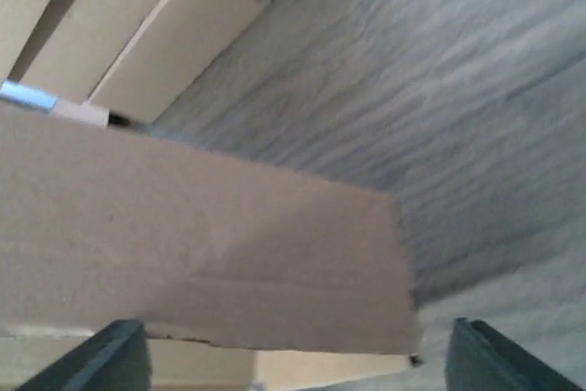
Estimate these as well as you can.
A hand reaching in from which edge of the photo is more likely to knock the cardboard at column 172, row 218, right or left?
1. left 2. right
-> 1. left
In a per-half count of items, which half's total, left or right, does the cardboard at column 172, row 218 not add to?
1. left 2. right
-> 2. right
